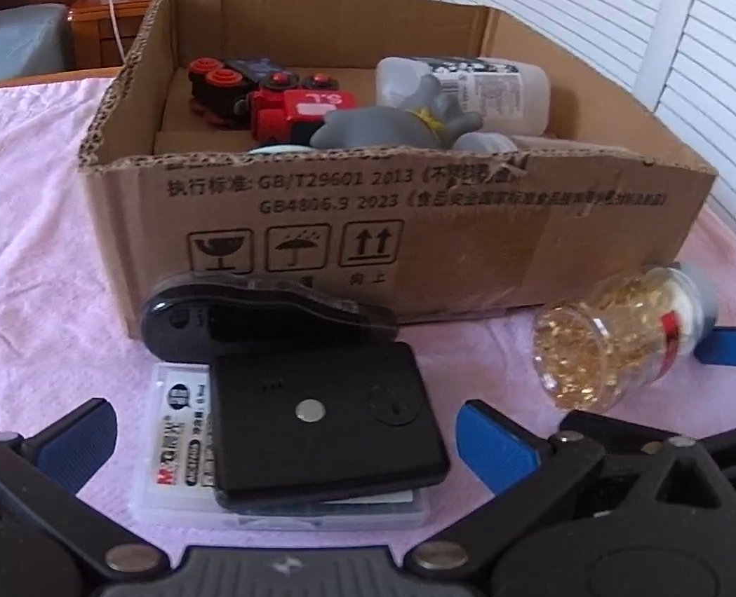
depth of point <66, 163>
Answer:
249mm
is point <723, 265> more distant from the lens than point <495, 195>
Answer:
yep
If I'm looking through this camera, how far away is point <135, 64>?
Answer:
194mm
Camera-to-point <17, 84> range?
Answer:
317mm
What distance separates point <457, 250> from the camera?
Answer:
182mm
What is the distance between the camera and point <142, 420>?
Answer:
158mm
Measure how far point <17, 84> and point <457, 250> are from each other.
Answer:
363mm
